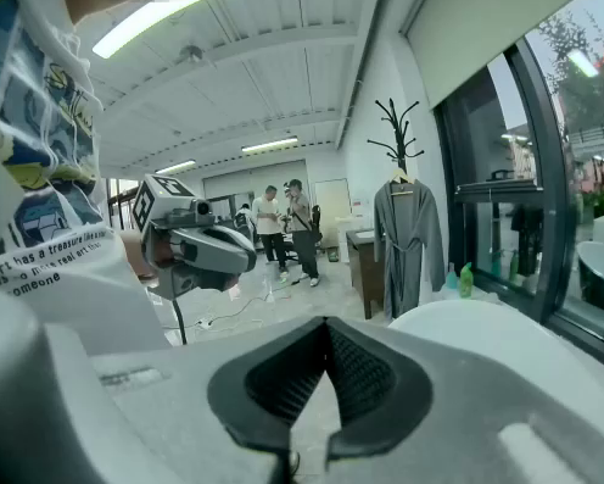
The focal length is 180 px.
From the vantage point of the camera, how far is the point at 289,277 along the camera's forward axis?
302.7 centimetres

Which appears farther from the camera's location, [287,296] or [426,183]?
[287,296]

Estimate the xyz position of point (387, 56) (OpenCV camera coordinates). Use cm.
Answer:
(67.6, -155.3, 98.9)

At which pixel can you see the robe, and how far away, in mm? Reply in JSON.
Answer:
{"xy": [407, 239], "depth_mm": 930}

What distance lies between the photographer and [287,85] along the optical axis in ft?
6.835

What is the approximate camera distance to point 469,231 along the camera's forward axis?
41.53 inches

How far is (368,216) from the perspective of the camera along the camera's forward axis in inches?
103.57

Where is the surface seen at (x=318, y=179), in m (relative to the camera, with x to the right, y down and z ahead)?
(0.401, -1.582, 4.488)

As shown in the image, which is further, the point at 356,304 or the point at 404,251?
the point at 356,304

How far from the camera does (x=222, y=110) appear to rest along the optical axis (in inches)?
96.12

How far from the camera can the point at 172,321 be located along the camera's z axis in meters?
1.995

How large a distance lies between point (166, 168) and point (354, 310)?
473.9cm

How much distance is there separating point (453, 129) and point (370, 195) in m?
1.665

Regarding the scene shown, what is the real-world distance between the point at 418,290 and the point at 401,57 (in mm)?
1745

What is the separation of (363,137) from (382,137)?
2.632ft

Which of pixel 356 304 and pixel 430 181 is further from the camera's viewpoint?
pixel 356 304

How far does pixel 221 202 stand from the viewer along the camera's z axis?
15.894 feet

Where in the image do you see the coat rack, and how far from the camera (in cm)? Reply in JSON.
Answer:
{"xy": [396, 129], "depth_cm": 89.3}

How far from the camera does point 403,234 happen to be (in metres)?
0.959
